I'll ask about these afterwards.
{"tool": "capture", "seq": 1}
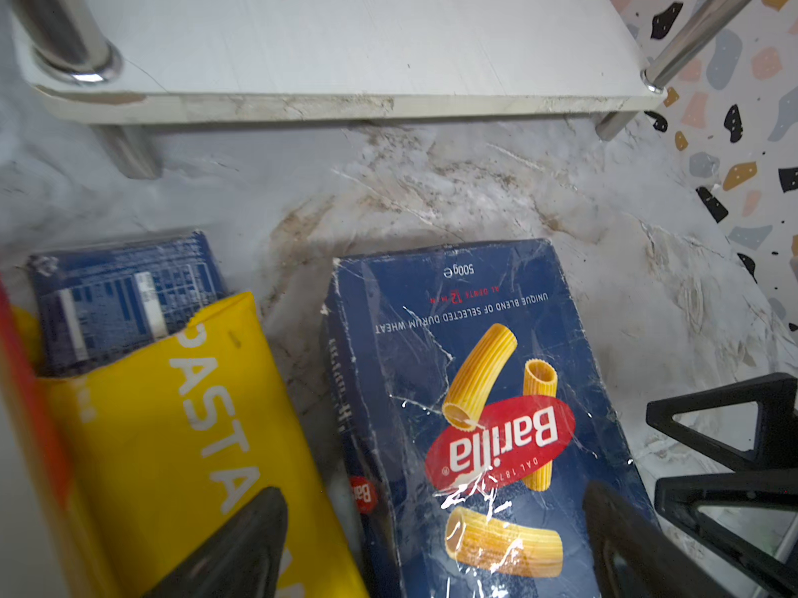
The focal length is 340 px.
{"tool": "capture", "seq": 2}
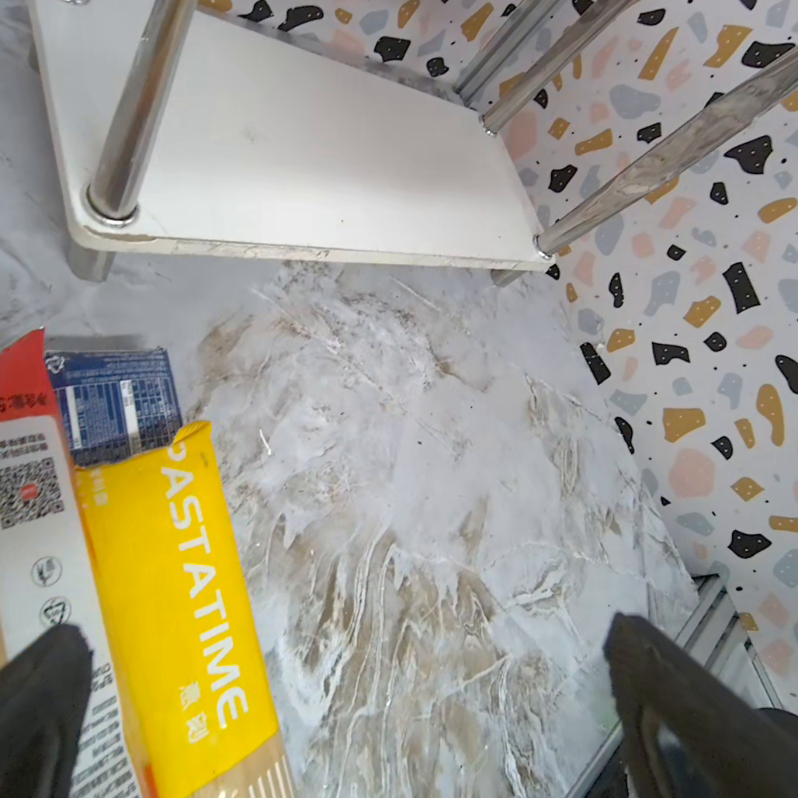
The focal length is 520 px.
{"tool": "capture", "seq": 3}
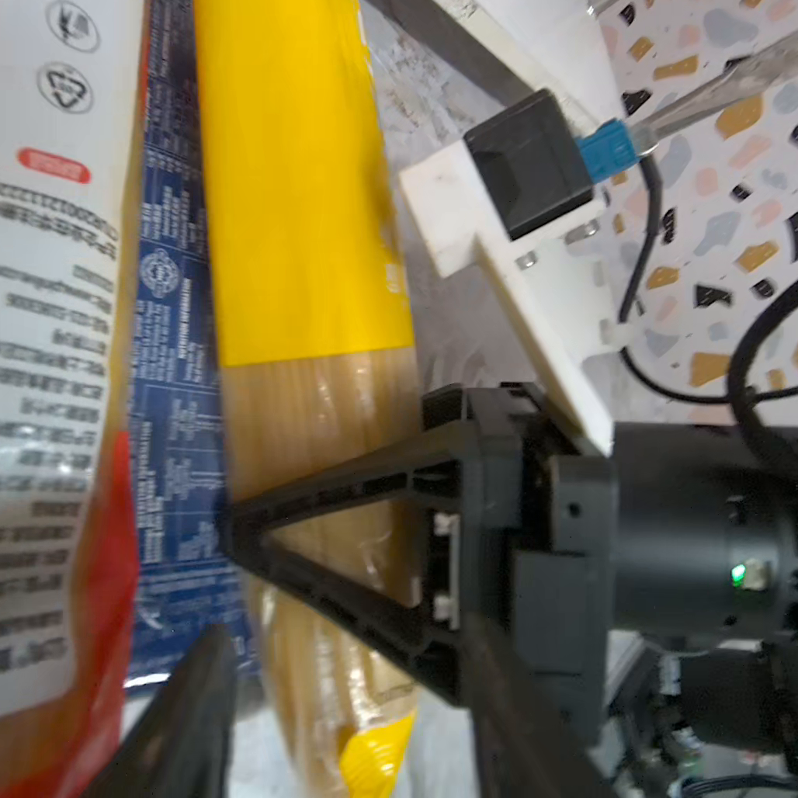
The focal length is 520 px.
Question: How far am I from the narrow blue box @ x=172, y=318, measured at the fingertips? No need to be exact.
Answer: I'd put it at 11 centimeters.

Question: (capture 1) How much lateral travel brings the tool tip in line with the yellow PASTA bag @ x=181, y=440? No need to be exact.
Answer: Roughly 10 centimeters left.

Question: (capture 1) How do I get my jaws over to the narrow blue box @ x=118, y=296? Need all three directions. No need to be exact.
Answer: I'd say 14 centimeters left, 3 centimeters up and 8 centimeters forward.

